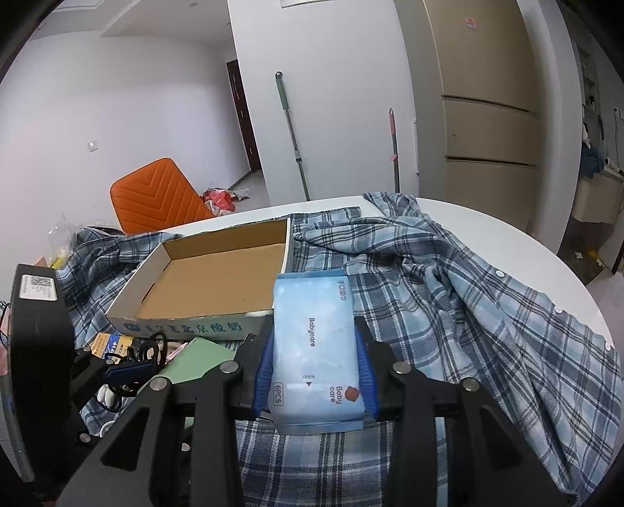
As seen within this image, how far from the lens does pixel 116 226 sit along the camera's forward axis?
1.435 metres

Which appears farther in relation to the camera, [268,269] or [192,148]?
[192,148]

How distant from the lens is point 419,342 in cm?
19.1

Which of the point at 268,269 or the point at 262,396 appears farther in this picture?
the point at 268,269

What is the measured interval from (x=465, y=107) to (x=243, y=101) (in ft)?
12.650

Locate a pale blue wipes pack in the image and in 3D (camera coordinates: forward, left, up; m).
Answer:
(314,343), at (0.103, -0.002, -0.037)

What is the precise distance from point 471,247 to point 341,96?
118.9cm

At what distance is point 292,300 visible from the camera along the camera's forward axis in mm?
117

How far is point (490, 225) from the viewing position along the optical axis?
1.070 feet

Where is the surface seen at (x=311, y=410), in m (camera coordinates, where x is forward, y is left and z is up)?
(0.085, 0.000, -0.061)

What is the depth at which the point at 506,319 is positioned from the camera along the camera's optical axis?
0.141m

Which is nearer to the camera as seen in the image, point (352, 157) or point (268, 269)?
point (268, 269)

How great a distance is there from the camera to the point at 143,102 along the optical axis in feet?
4.993

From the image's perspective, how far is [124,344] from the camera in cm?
21.0

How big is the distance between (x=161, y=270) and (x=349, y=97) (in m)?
1.255

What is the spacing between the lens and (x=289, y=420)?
8.4cm

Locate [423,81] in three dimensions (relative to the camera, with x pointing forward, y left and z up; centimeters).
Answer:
(77.2, -51.1, 81.4)

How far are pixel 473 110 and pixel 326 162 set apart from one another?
34.91 inches
